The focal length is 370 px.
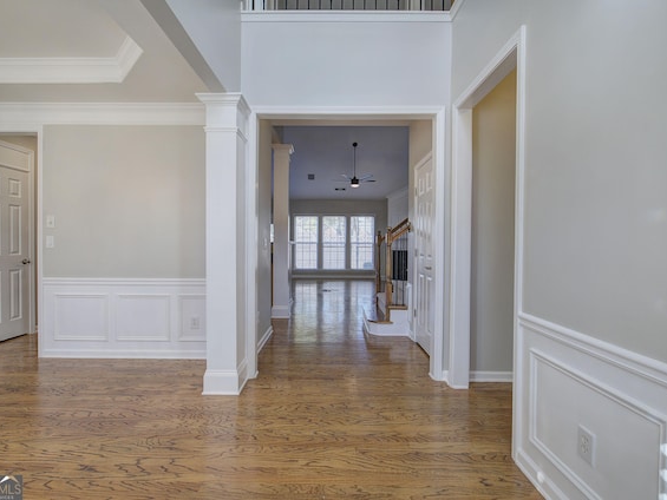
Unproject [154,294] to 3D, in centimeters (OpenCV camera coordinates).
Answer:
(-180, 44, 362)

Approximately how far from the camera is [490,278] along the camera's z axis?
310cm

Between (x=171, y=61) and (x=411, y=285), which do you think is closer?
(x=171, y=61)

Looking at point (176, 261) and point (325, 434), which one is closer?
point (325, 434)

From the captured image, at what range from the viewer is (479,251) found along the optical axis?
3.09m

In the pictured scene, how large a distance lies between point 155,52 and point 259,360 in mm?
2734

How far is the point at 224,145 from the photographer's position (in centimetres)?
277

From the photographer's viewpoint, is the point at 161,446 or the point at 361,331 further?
the point at 361,331

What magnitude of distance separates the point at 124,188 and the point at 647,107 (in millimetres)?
3929

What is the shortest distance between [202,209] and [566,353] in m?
3.16

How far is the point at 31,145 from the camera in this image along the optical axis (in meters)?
4.44

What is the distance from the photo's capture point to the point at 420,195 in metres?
4.24

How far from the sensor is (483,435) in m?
2.26

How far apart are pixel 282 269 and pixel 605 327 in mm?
4772

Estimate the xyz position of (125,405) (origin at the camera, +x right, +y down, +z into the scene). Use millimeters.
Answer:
(-1490, 1112, 2583)

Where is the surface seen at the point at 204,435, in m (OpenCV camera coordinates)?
(-0.78, 1.13, 2.20)

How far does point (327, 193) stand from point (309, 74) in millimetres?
8578

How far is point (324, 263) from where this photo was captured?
41.4 ft

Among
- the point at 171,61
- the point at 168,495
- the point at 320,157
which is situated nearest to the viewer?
the point at 168,495

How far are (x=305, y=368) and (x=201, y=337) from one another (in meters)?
1.11

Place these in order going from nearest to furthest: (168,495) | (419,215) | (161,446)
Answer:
(168,495), (161,446), (419,215)

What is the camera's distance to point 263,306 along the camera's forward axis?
14.5ft

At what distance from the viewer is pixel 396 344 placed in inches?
167
